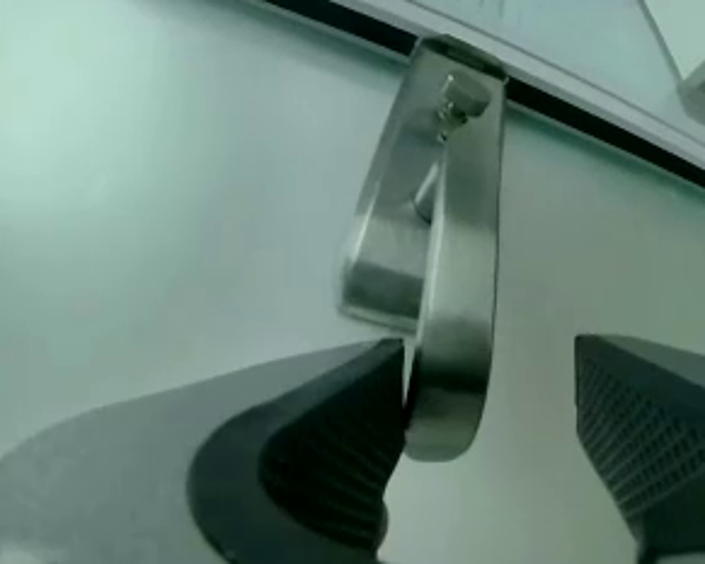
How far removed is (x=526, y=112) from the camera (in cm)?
22.7

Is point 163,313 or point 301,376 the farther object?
point 163,313

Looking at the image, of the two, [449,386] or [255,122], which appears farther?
[255,122]

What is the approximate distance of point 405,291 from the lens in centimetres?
15.5

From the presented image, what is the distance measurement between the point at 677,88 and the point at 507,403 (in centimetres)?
40.3

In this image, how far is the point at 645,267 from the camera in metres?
0.20

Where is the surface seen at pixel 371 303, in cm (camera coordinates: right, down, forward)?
(0.8, 0.9, 16.3)

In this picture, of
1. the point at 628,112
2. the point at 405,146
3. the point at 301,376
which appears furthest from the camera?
the point at 628,112

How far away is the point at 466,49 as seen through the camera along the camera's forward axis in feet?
0.62

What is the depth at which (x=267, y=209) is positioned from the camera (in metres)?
0.17

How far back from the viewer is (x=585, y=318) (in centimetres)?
18.3

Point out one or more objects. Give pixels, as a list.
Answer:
- lever handle [442,282]

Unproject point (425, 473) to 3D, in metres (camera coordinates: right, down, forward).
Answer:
(0.025, 0.080, 0.151)

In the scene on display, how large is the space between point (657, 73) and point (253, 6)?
430 mm

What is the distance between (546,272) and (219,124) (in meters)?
0.19

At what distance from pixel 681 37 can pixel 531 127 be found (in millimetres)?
275

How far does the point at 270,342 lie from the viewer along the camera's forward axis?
0.16m

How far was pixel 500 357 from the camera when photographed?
17.1 centimetres
